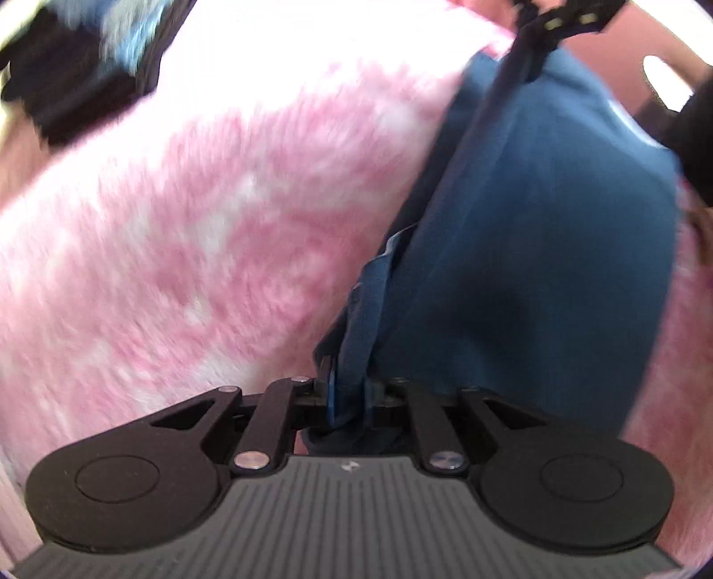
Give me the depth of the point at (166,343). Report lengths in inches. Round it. 9 in.
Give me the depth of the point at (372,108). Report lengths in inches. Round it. 9 in.
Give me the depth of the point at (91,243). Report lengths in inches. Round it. 11 in.
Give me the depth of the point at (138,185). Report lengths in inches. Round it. 11 in.
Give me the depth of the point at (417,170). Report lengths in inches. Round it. 9 in.
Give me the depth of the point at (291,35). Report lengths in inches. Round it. 11 in.
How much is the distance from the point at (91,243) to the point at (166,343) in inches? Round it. 6 in.
